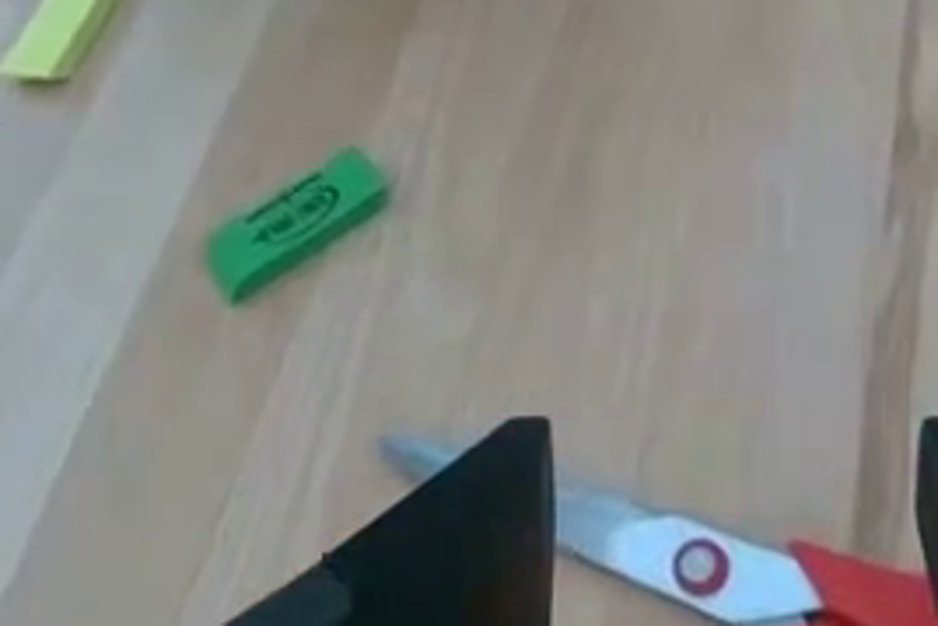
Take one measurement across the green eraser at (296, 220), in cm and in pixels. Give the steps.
True span ~ 4.9 cm
Edges: (214, 274), (379, 167)
Span in the image = sqrt((379 - 214)**2 + (274 - 167)**2) = 197 px
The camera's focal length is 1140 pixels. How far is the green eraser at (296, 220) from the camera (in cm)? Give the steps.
Depth = focal length * true span / span in the image = 1140 * 4.9 / 197 = 28.4 cm
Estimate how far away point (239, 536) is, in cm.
25.3
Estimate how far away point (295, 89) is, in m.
0.323
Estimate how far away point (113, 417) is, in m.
0.276
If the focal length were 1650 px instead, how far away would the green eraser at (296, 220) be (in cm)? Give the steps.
Depth = focal length * true span / span in the image = 1650 * 4.9 / 197 = 41.0 cm
